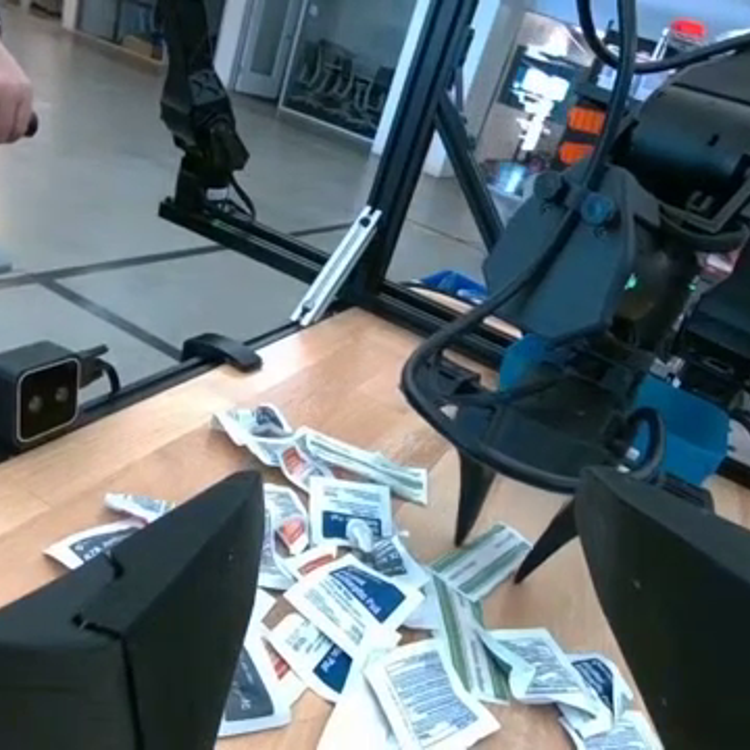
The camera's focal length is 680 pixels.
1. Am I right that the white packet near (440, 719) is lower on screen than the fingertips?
Yes.
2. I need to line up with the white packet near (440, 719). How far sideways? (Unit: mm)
Roughly 28 millimetres to the right.
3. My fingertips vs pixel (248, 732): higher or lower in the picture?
The fingertips are higher in the picture.
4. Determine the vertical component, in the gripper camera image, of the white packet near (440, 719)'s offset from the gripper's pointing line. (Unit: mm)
Offset is 195 millimetres down.
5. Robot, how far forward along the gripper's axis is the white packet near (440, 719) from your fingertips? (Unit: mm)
Roughly 132 millimetres.
